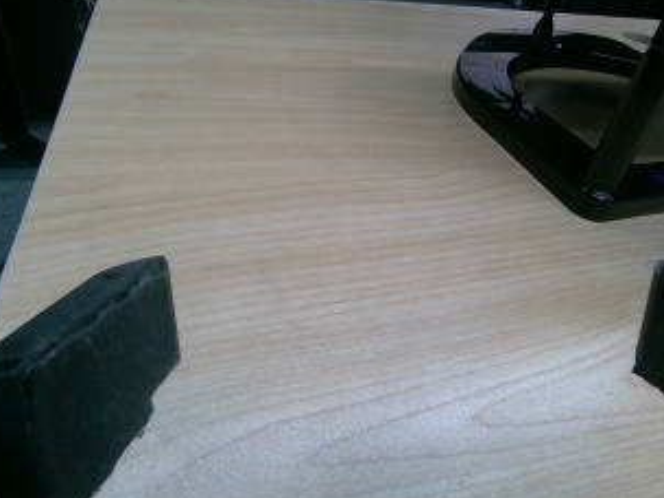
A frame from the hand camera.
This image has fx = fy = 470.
the spot at pixel (549, 167)-to-spot at pixel (81, 60) depth gap	6.5 centimeters
depth at the spot at pixel (103, 298)	7.4 centimeters
the spot at pixel (453, 252) observed depth	19.6 centimeters
the spot at pixel (212, 368) distance from viewpoint	14.5 centimeters
nearer item, the spot at pixel (429, 70) vs the spot at pixel (383, 217)	The spot at pixel (383, 217)
